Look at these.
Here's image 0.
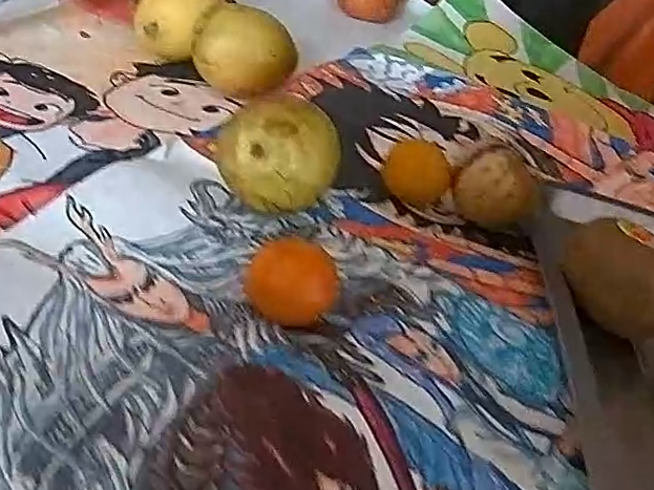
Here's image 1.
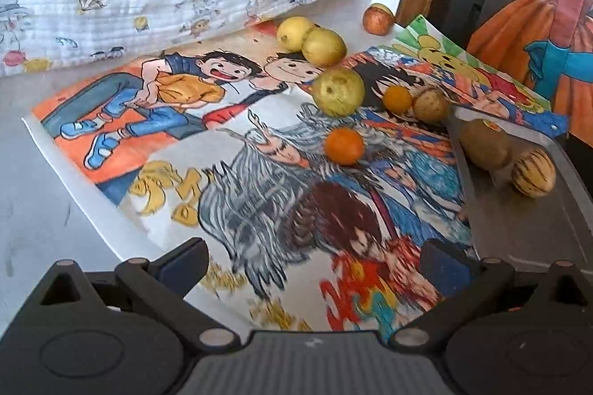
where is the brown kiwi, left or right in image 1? Right.
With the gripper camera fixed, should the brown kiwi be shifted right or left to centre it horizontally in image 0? Left.
